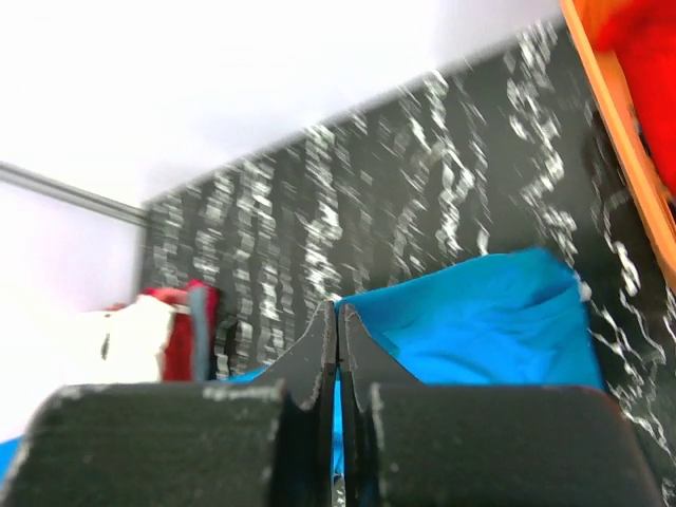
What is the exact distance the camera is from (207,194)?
854 millimetres

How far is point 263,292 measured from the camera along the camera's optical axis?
0.701m

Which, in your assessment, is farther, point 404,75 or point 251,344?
point 251,344

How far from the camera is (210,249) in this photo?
803mm

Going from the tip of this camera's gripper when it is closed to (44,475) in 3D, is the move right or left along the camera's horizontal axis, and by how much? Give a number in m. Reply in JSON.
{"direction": "left", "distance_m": 0.020}

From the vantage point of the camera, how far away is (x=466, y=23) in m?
0.542

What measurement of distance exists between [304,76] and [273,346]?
1.374 ft

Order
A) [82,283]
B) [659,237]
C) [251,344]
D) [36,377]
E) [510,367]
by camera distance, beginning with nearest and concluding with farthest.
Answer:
[659,237]
[510,367]
[251,344]
[36,377]
[82,283]

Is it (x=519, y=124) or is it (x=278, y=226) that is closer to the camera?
(x=519, y=124)

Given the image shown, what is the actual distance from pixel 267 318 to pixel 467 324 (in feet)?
1.132

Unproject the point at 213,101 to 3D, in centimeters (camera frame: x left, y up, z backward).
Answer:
(20.3, 24.7, -65.2)

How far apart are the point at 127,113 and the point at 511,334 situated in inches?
25.78

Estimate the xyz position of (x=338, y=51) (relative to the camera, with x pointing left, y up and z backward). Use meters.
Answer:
(0.005, 0.288, -0.572)

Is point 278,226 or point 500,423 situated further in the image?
point 278,226

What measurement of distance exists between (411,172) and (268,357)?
14.25 inches

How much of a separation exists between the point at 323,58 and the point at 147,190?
1.781 ft

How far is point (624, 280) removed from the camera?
43.0 centimetres

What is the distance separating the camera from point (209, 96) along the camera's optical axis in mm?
641

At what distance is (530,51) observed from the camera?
55.0cm

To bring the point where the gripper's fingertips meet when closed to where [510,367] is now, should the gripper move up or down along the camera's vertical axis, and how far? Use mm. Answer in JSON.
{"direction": "down", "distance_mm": 96}

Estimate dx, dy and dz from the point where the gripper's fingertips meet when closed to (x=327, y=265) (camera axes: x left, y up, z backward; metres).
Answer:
(0.020, 0.008, -0.493)

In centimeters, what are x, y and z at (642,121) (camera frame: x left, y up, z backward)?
(-32.8, 14.8, -44.6)

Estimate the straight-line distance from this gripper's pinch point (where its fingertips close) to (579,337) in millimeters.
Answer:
375

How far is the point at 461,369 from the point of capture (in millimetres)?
455

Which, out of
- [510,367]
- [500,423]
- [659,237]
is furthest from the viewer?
[510,367]

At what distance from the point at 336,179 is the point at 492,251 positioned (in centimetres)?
28.3

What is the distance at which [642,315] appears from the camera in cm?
41.5
